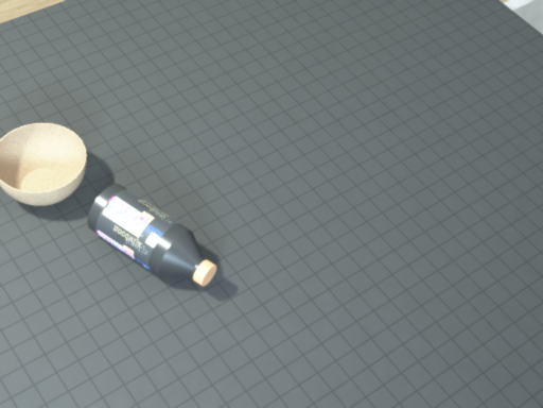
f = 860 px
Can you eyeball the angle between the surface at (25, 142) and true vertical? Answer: roughly 20°
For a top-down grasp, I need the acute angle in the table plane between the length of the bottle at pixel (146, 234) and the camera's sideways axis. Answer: roughly 35°
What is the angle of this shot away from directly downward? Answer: roughly 38°
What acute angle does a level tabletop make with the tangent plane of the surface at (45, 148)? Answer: roughly 58°
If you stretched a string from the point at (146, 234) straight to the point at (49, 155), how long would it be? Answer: roughly 0.225 metres
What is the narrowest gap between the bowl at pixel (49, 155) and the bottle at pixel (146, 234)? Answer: roughly 0.047 metres
